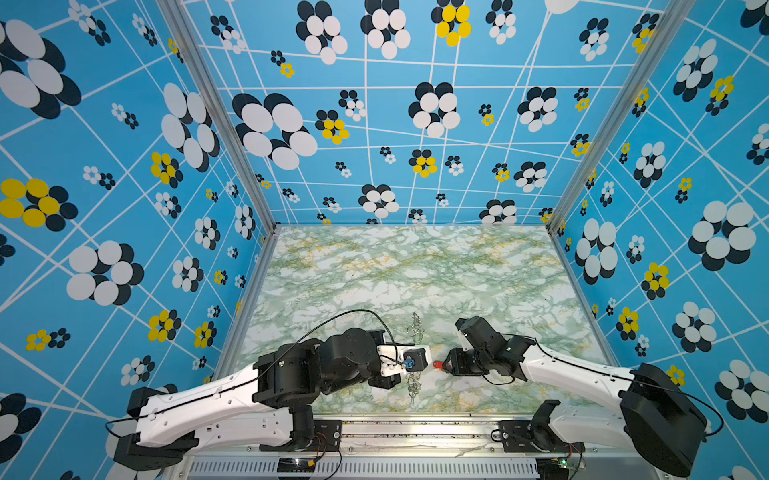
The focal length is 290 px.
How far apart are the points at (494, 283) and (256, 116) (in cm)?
95.5
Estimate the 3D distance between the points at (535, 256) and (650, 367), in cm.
70.4
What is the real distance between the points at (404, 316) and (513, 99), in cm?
74.7
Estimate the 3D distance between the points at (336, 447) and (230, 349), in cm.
47.1
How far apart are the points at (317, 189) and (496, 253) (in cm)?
73.5
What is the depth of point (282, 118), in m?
0.92
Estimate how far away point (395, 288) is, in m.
1.04
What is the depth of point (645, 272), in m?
0.81
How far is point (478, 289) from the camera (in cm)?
103.3
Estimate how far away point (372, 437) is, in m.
0.76
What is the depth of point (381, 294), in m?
1.02
